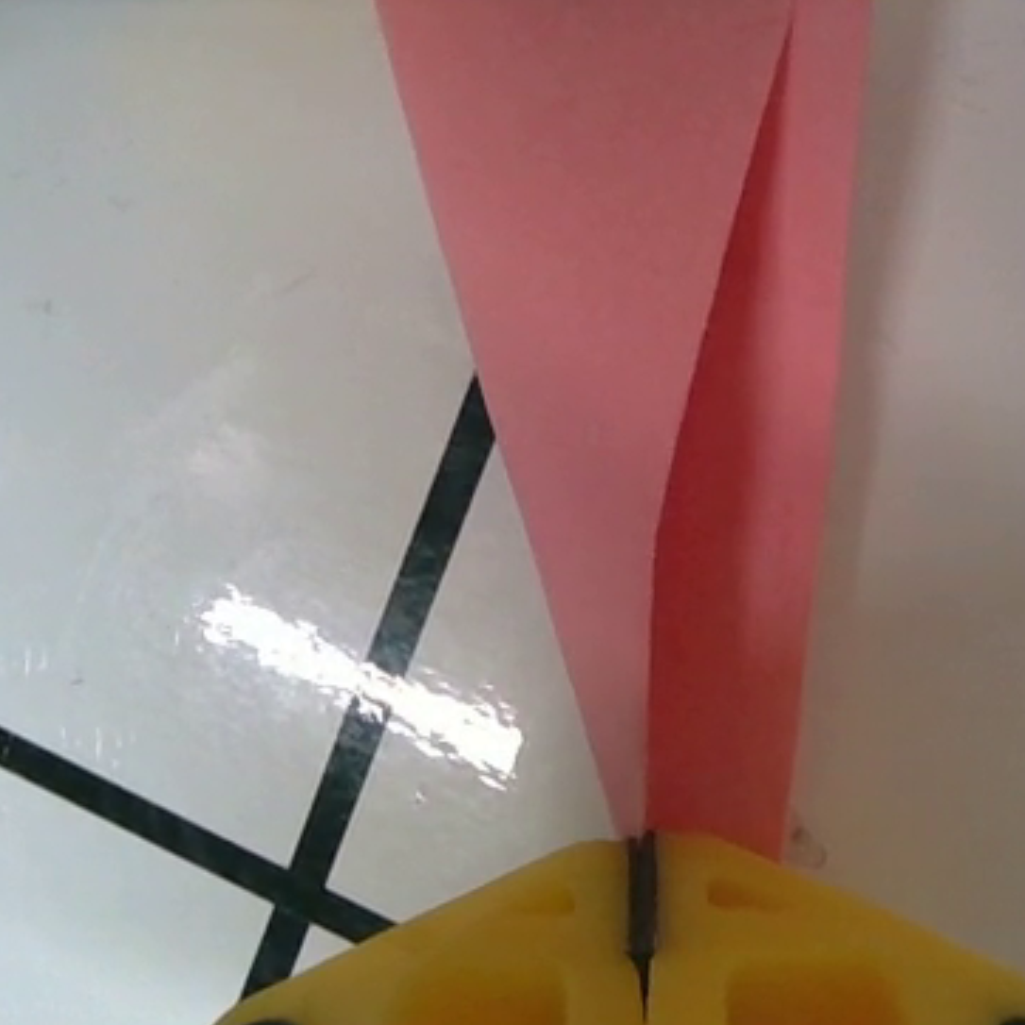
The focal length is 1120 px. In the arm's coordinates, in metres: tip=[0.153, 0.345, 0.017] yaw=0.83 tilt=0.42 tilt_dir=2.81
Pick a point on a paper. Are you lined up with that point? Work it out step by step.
Paper: pixel (621, 225)
Spot straight below the gripper: (658, 864)
Gap right in the picture ≈ 0.000 m
Gap up in the picture ≈ 0.055 m
Picture right, in the arm's axes = (cos(yaw), sin(yaw)) = (cos(0.83), sin(0.83)) = (0.675, 0.738)
Picture up, in the arm's axes = (-sin(yaw), cos(yaw)) = (-0.738, 0.675)
Move = gap right × picture right + gap up × picture up = 0.000 × (0.675, 0.738) + 0.055 × (-0.738, 0.675) = (-0.041, 0.037) m
New position = tip + move = (0.153, 0.345) + (-0.041, 0.037) = (0.112, 0.382) m
Distance to move = √((-0.041)² + 0.037²) = 0.055 m
Lined up (within 0.02 m)? 0.055 ≥ 0.02, so no
